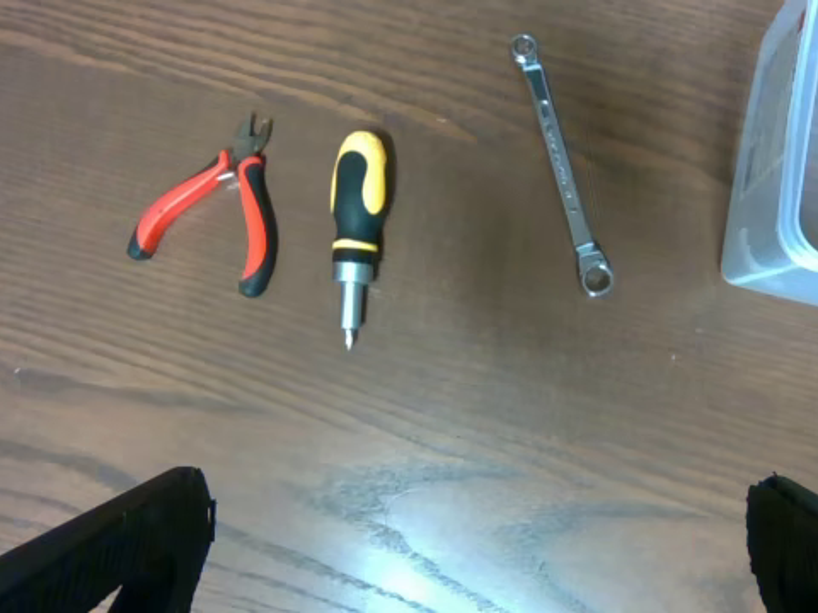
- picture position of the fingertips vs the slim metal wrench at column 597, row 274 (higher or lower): Lower.
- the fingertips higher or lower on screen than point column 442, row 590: Higher.
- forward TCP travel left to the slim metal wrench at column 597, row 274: 8.7 in.
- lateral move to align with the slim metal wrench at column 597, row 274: 2.6 in to the right.
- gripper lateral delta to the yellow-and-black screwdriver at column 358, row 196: 2.6 in to the left.
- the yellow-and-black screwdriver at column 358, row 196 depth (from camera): 11.8 in.
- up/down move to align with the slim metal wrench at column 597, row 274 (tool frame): 2.0 in down.
